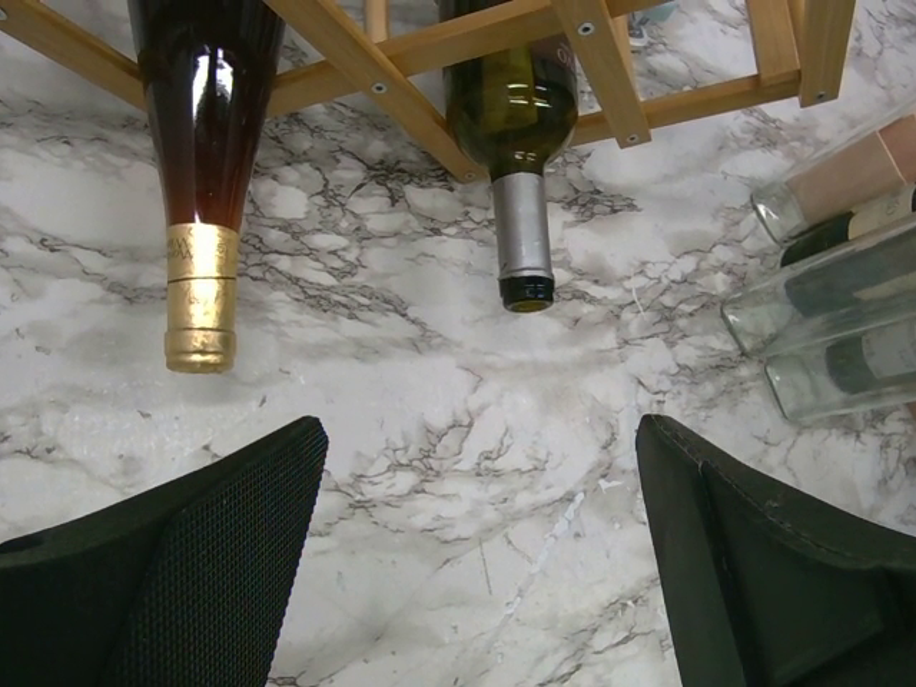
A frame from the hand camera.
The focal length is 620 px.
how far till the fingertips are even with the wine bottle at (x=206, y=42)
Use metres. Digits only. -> 0.193
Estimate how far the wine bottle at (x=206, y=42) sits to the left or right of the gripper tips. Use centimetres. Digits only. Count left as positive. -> +12.2
